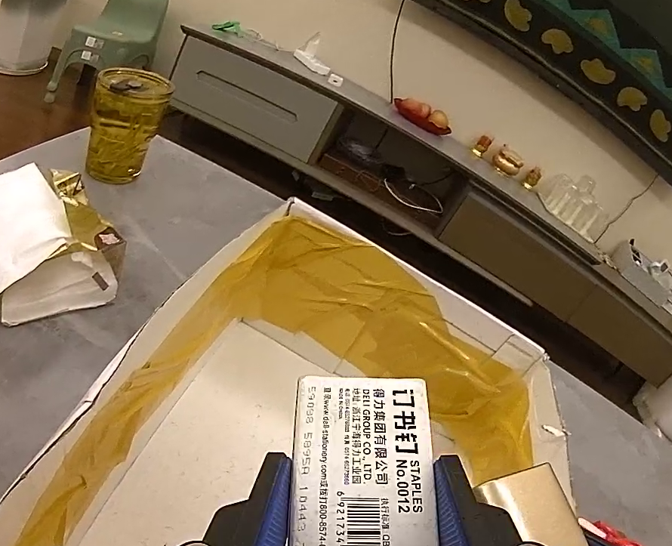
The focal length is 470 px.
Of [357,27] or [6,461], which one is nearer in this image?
[6,461]

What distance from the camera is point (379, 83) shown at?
1676mm

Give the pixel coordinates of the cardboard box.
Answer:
[120, 377]

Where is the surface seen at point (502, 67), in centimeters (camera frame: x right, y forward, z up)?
(59.9, 154.0, 78.8)

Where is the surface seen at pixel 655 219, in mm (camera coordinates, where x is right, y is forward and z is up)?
(1335, 1622, 280)

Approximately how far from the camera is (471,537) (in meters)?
0.07

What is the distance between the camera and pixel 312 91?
141.7 centimetres

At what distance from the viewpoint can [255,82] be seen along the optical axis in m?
1.44

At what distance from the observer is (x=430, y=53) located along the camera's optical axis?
158.1cm

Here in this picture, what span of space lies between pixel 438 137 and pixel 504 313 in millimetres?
699

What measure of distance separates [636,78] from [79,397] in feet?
5.97

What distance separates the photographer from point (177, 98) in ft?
4.99

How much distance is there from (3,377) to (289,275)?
21.8 cm

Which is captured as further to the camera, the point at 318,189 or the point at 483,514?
the point at 318,189

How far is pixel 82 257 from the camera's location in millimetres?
287

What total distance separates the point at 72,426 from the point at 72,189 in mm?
296

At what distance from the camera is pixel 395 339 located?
34.7 centimetres

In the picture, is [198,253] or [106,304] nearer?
[106,304]
